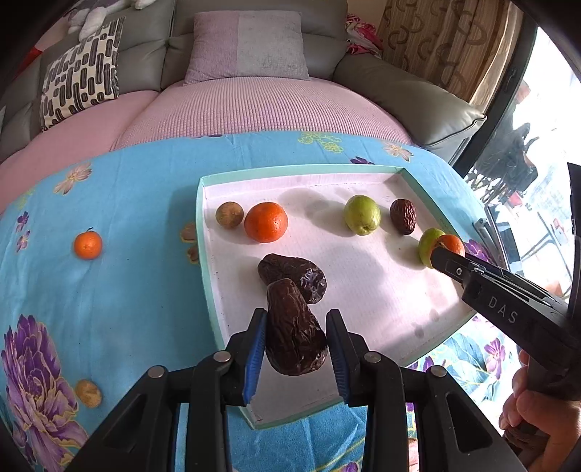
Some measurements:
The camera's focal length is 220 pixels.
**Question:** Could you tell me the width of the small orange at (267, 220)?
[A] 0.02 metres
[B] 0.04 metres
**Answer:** [B] 0.04 metres

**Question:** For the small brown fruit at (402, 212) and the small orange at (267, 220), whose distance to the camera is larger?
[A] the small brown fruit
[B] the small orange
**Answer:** [A] the small brown fruit

